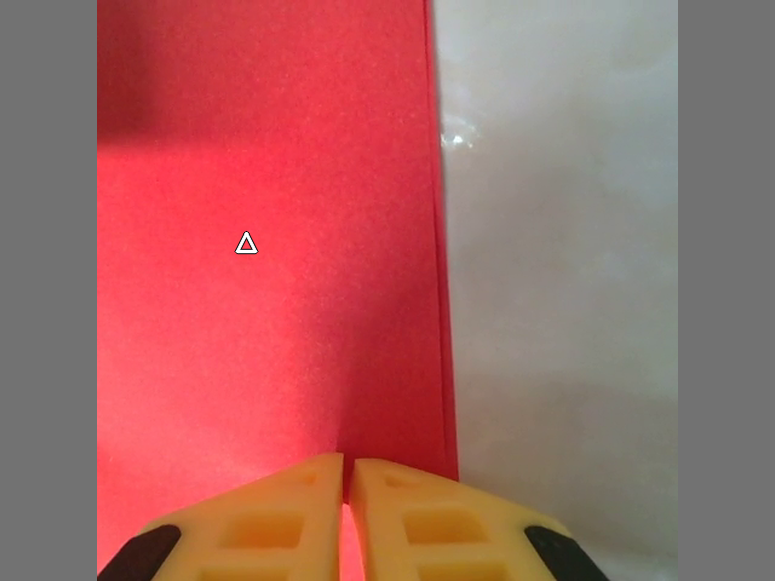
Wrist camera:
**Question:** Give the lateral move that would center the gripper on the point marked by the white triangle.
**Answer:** 0.019 m left

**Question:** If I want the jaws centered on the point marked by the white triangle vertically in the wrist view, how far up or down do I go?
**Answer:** 0.045 m up

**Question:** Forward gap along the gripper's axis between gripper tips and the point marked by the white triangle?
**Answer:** 0.008 m

